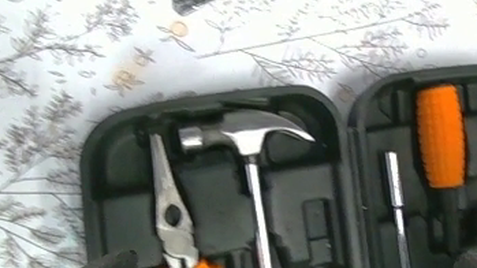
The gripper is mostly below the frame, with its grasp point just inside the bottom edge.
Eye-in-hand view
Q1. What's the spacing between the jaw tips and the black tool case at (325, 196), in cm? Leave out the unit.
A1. 16.0

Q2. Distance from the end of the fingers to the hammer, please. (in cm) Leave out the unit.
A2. 15.3

